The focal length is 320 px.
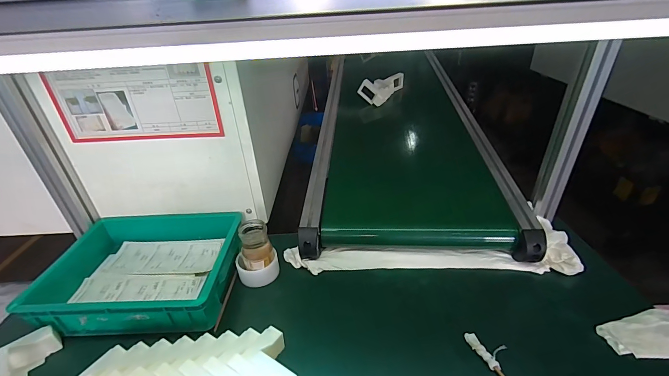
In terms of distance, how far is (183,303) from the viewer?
1.768ft

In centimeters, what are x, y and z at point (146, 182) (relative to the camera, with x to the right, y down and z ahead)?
(-41.5, -1.2, 70.1)

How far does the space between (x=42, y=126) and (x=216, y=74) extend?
0.365m

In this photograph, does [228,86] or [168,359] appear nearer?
[168,359]

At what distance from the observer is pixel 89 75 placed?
0.582m

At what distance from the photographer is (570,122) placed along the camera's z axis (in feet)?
2.010

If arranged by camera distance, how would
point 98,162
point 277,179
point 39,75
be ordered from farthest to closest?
point 277,179 → point 98,162 → point 39,75

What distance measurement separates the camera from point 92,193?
722 mm

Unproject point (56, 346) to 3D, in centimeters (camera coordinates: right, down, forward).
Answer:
(-47.0, 26.8, 54.0)

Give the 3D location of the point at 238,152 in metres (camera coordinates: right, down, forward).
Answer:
(-0.203, -0.074, 0.672)

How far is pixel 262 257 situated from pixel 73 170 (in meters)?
0.457

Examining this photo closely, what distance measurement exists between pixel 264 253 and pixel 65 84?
48.4 centimetres

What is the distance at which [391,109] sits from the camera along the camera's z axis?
4.113ft

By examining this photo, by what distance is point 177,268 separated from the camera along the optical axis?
27.39 inches

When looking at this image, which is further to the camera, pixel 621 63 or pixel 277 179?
pixel 621 63

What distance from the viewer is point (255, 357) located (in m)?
0.463

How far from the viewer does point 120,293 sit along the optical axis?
2.127ft

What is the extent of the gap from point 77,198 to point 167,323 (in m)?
0.377

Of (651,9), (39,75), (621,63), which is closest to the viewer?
(651,9)

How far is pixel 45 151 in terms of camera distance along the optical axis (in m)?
0.636

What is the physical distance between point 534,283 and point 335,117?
2.332 feet

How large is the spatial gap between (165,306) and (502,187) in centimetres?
72.2

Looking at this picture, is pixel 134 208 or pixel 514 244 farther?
pixel 134 208
